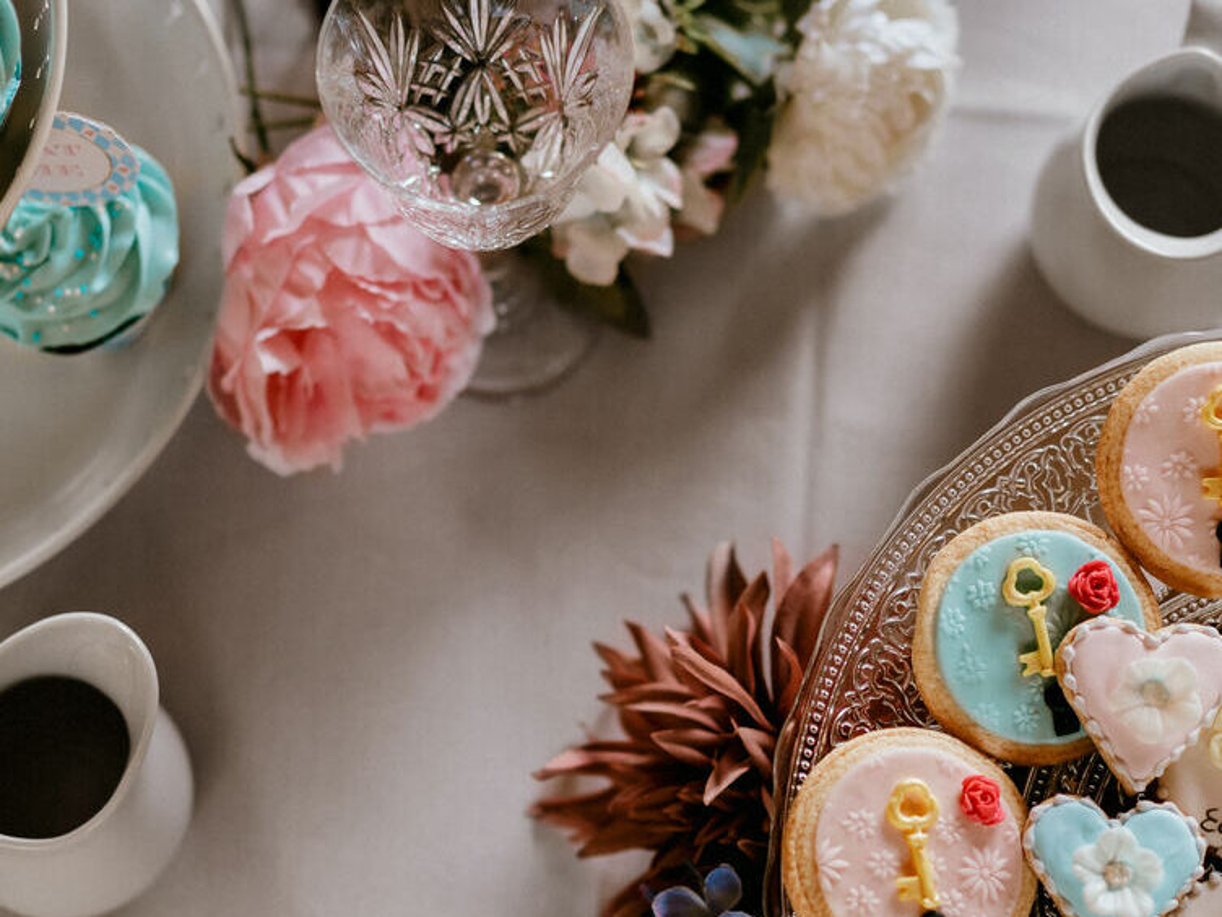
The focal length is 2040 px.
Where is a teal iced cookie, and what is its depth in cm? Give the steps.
Pixel: (1018, 630)
Endpoints: (969, 742), (1068, 516)
Size in pixels = sqrt((1068 - 969)**2 + (742 - 516)**2) = 247 px
Actual size ~ 6.7 cm
Depth = focal length * actual size / size in pixels = 2040 * 6.7 / 247 = 55.3 cm
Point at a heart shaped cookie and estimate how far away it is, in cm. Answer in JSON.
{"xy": [1144, 691], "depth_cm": 53.7}
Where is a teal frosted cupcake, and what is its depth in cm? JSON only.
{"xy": [83, 264], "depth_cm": 61.7}
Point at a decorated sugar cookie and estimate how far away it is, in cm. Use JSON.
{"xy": [907, 859], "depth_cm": 54.2}
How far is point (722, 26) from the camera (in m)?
0.639
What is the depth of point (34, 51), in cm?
46.0
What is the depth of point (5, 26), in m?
0.458
